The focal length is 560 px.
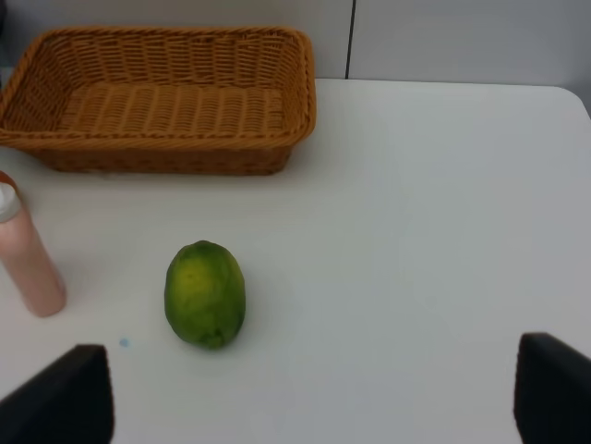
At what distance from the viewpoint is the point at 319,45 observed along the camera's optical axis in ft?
2.099

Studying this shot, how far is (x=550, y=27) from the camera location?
60.8 centimetres

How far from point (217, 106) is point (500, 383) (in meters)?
0.401

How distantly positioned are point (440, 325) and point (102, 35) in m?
0.464

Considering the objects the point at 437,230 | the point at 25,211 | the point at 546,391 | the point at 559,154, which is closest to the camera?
the point at 546,391

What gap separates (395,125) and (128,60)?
0.305 meters

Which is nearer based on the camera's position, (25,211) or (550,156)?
(25,211)

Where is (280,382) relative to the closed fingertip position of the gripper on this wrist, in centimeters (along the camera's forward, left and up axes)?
(28.5, 1.5, -8.4)

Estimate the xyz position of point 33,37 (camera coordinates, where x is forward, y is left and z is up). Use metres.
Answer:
(0.652, 0.303, 0.213)

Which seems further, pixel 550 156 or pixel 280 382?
pixel 550 156

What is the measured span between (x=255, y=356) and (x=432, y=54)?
408 mm

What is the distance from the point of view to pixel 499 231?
50.8cm

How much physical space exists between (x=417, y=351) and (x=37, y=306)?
28.9 centimetres

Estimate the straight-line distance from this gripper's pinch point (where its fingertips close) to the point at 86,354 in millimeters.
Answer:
45

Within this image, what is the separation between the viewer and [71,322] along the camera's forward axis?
1.435 feet

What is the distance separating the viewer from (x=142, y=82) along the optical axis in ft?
2.131

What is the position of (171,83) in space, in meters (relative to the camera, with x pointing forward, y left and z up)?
(0.650, 0.146, 0.161)

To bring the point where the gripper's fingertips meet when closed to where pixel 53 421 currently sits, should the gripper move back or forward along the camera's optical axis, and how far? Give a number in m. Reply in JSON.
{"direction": "back", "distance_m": 0.025}

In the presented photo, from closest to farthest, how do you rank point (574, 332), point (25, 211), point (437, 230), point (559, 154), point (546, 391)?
point (546, 391) < point (25, 211) < point (574, 332) < point (437, 230) < point (559, 154)

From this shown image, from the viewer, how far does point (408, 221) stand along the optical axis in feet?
1.692

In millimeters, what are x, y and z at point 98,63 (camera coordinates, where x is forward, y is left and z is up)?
(634, 223, 179)

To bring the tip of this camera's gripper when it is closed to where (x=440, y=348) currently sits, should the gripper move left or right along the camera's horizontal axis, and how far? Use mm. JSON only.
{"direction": "right", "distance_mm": 105}

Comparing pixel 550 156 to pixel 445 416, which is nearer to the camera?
pixel 445 416

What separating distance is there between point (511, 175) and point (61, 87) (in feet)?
1.590

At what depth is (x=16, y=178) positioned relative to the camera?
21.49 inches

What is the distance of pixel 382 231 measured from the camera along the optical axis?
1.662 feet

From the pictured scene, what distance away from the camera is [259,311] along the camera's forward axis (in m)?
0.446
